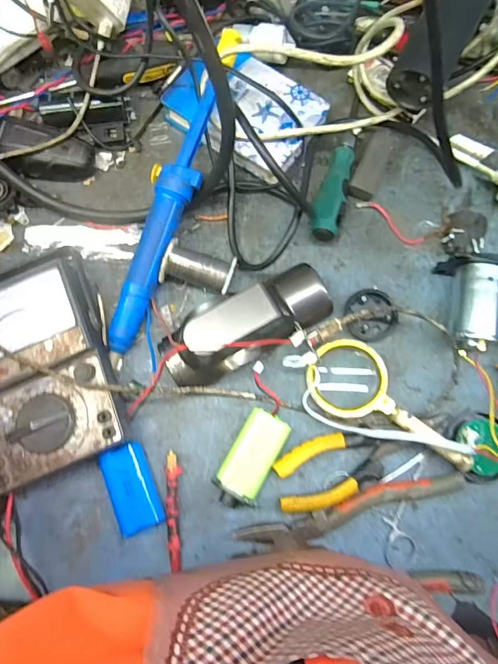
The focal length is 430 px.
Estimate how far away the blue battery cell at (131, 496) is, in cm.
36.0
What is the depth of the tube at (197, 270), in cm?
40.1
